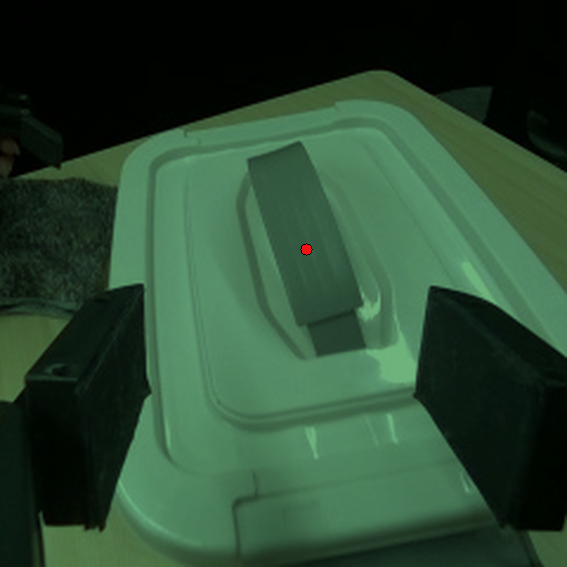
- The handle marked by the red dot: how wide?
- 2.4 centimetres.
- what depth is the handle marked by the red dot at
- 18.4 centimetres.
